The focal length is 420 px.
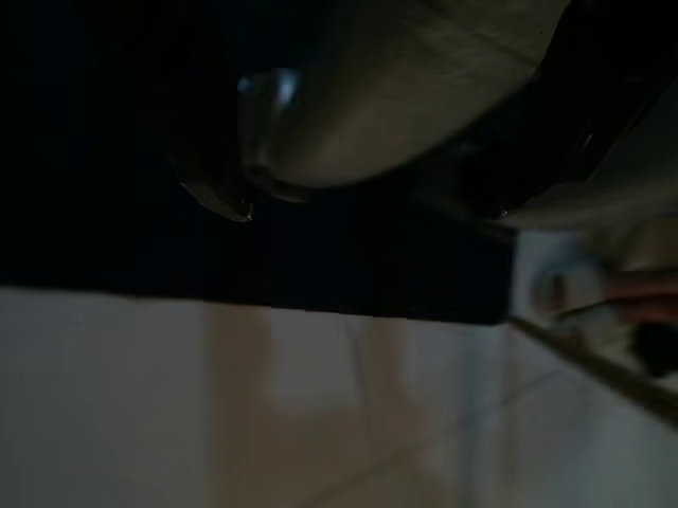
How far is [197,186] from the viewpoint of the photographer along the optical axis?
3.64 inches
